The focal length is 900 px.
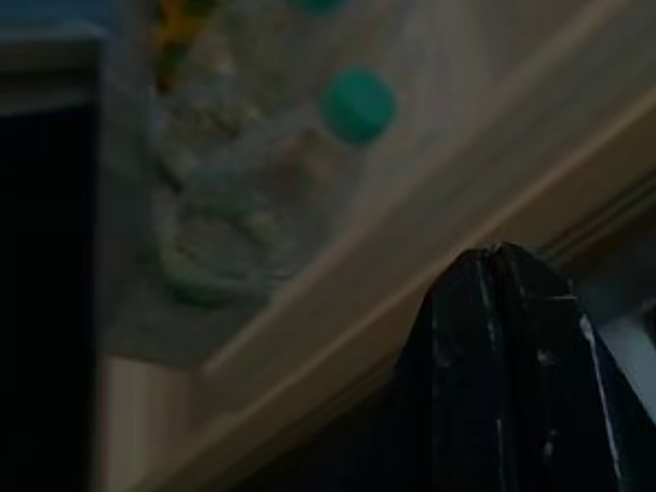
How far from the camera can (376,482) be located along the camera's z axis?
7.8cm

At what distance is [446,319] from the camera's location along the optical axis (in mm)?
86

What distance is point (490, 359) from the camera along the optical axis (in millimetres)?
82

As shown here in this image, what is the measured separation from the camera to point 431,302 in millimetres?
90

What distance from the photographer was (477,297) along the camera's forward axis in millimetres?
90

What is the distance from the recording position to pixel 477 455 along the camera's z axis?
7.3 centimetres

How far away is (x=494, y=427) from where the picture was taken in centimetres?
7.5
